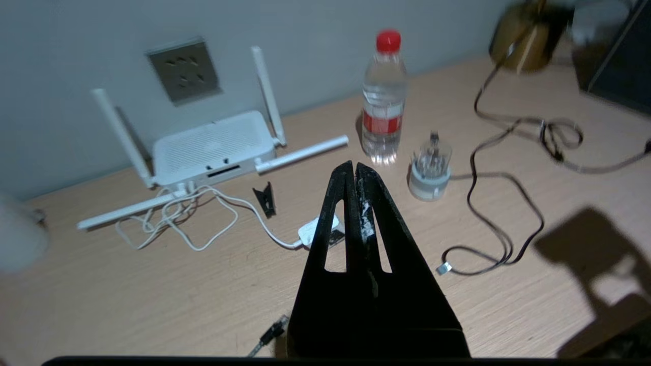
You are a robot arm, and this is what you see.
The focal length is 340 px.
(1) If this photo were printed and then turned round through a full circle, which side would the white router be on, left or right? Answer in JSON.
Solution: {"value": "left"}
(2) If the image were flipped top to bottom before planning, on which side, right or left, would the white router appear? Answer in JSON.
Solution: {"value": "left"}
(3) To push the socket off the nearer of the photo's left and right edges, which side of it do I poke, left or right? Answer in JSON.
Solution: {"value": "right"}
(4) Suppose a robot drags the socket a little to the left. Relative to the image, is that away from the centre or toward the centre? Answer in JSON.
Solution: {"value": "away from the centre"}
